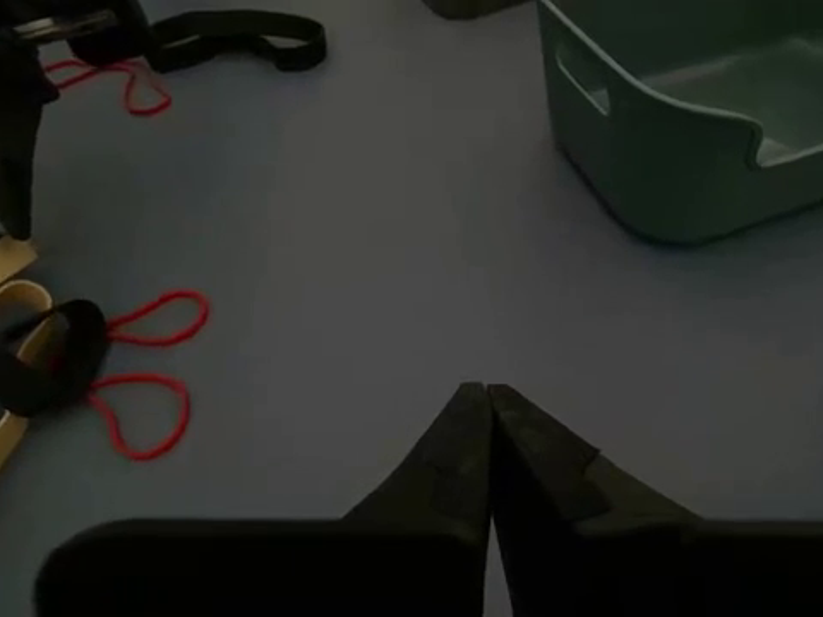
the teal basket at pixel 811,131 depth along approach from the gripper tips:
0.20 m.
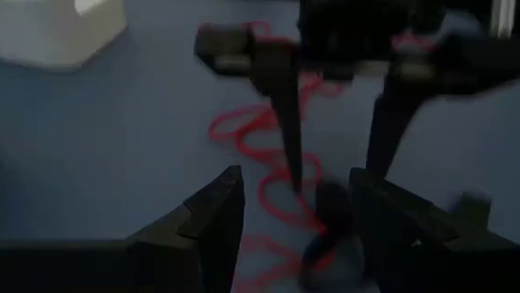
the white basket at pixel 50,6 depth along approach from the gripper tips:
0.20 m.
